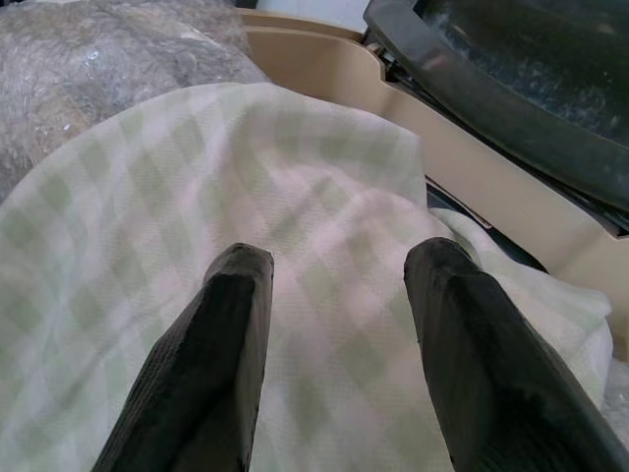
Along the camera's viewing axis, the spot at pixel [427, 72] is 45 cm out.
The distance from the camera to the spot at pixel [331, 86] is 47 cm.
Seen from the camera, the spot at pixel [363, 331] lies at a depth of 13 cm.
